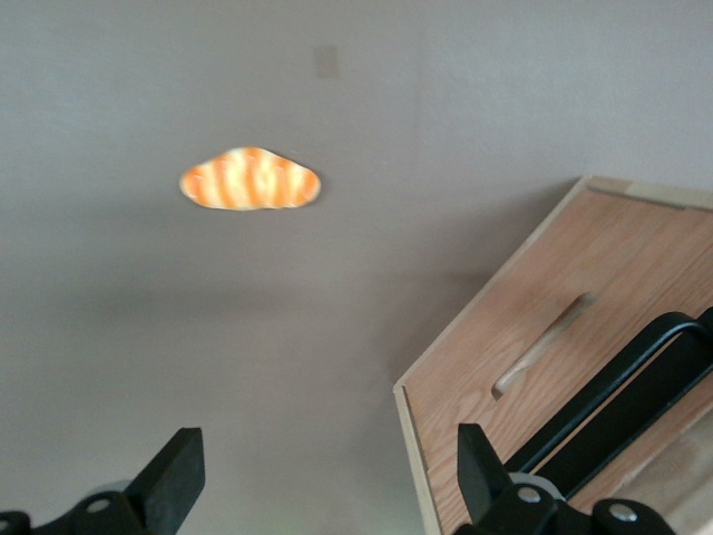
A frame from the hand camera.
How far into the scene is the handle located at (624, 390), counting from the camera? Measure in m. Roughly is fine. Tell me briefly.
0.27 m or so.
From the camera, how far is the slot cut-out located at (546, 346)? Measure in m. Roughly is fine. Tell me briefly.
It's about 0.35 m away.
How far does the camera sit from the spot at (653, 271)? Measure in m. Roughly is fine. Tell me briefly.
Roughly 0.31 m from the viewpoint.
